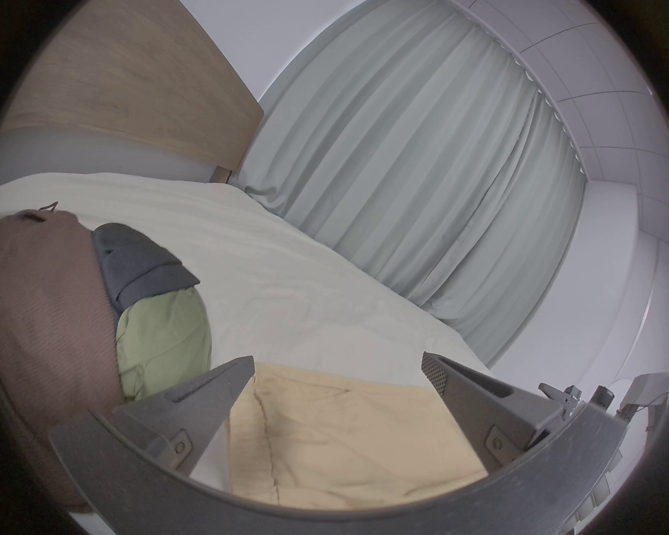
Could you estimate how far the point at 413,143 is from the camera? That's 888 mm.
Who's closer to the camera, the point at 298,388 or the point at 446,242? The point at 298,388 is closer.
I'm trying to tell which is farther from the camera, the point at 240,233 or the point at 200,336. The point at 240,233 lies farther out.
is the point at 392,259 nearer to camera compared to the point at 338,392 No.
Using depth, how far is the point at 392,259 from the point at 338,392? They're about 988 mm apart.
